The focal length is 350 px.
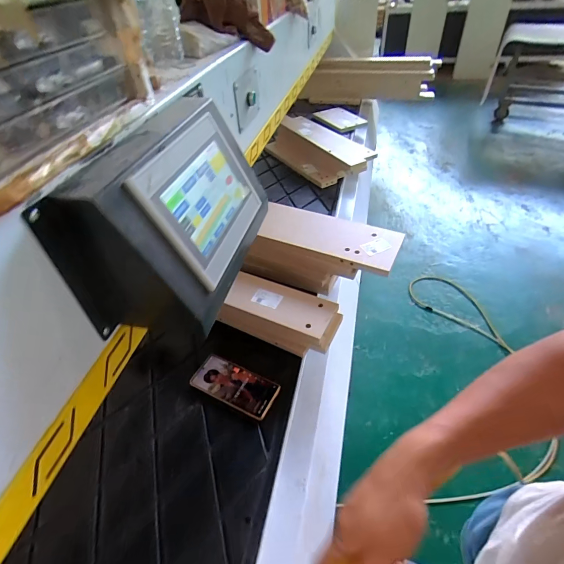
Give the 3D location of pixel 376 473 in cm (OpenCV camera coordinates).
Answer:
(9.3, 18.8, 34.6)

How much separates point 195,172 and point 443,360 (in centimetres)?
162.6

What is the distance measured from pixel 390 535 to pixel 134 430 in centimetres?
48.8

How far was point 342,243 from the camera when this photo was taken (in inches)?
31.03

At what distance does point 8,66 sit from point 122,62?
0.15 metres

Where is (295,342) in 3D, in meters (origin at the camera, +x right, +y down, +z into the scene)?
(0.027, 0.122, 0.710)

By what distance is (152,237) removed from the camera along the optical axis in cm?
35.1

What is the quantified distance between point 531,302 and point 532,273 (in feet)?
0.79

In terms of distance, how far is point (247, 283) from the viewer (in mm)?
770

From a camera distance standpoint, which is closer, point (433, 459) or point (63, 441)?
point (433, 459)

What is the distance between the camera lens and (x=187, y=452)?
60.4 cm

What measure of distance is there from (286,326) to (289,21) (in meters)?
0.91

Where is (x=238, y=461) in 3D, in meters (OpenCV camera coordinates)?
(-0.073, 0.300, 0.588)

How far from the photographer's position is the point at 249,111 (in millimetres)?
781

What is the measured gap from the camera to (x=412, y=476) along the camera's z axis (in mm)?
324

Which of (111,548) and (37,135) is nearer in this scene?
(37,135)

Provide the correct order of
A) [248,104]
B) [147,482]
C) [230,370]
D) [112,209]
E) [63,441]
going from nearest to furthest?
[112,209]
[63,441]
[147,482]
[230,370]
[248,104]

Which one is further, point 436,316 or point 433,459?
point 436,316

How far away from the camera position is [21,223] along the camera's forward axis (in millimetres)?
297

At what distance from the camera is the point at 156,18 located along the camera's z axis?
56.3 centimetres

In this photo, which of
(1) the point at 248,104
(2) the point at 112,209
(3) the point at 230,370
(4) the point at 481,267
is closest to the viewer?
(2) the point at 112,209

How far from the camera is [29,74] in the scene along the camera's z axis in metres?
0.30

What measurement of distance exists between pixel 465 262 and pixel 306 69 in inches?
58.64
